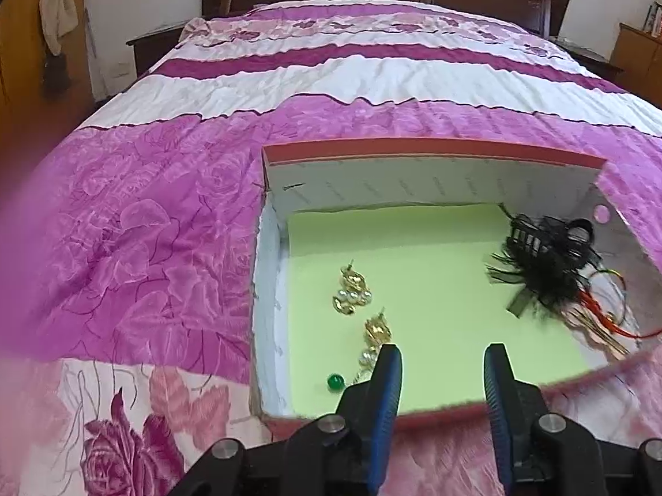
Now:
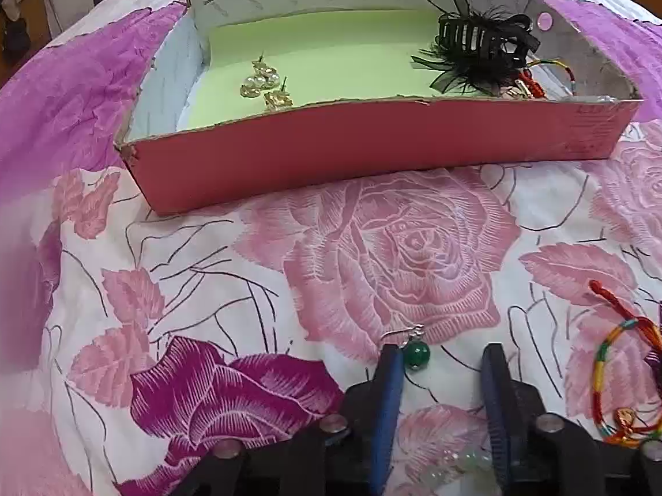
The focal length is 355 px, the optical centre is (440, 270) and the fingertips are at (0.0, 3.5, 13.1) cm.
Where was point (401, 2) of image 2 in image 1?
[476, 198]
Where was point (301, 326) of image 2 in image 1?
out of view
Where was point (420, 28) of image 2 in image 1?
[492, 225]
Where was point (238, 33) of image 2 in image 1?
[318, 221]
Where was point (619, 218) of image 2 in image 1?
[648, 431]
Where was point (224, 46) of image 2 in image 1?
[304, 233]
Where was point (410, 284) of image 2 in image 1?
out of view
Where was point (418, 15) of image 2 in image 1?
[491, 210]
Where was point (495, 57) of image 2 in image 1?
[563, 278]
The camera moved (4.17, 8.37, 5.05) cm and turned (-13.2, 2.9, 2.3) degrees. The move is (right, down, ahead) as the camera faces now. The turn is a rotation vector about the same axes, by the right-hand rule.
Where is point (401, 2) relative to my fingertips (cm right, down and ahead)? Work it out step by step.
Same point in image 1: (476, 198)
Lens distortion: too large to triangulate
Depth ≈ 21.6 cm
Right of the camera ≈ -3.0 cm
Down from the camera ≈ -20.8 cm
From the fingertips = (right, down, depth) − fingertips = (-3.0, -20.8, 21.6) − (0.0, 3.5, 13.1) = (-3.0, -24.3, 8.5) cm
Would the fingertips close on that exact spot? no
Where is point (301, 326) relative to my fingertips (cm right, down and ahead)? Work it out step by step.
Same point in image 1: out of view, so can't triangulate
Depth ≈ 11.7 cm
Right of the camera ≈ -4.9 cm
Down from the camera ≈ 2.0 cm
From the fingertips = (right, down, depth) − fingertips = (-4.9, 2.0, 11.7) − (0.0, 3.5, 13.1) = (-4.9, -1.5, -1.4) cm
Would the fingertips close on that exact spot? maybe
